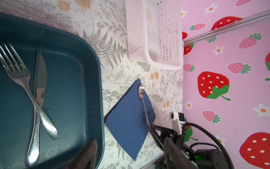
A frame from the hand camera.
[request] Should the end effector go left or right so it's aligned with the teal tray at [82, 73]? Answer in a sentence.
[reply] In the photo, the teal tray at [82, 73] is found to the left of the gripper.
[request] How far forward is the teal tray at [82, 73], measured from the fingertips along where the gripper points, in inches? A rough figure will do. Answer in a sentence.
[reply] In the gripper's forward direction, the gap from the tips to the teal tray at [82, 73] measures 6 inches.
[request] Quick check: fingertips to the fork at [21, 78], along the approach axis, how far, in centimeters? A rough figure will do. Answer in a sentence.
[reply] In the gripper's forward direction, the gap from the tips to the fork at [21, 78] measures 9 centimeters.
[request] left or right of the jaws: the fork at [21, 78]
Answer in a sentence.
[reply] To bring the tool in line with the fork at [21, 78], nudge it left.
